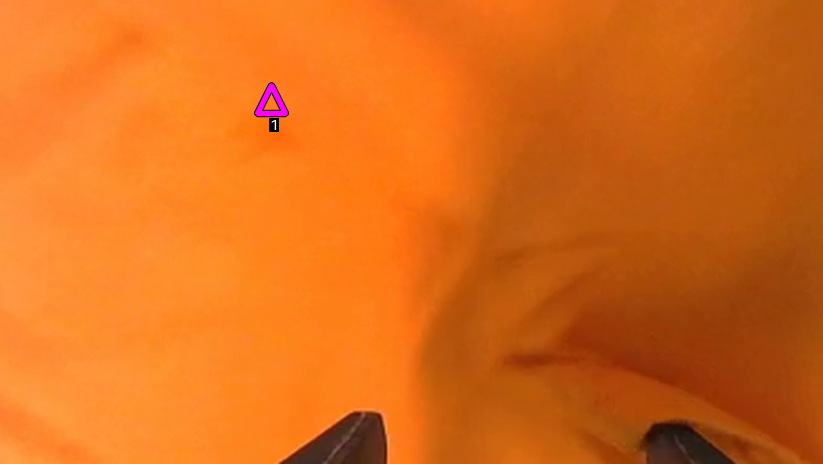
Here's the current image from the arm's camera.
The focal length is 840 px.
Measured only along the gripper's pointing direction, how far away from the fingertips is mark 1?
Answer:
53mm.
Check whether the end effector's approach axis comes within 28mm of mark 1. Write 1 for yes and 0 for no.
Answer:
0
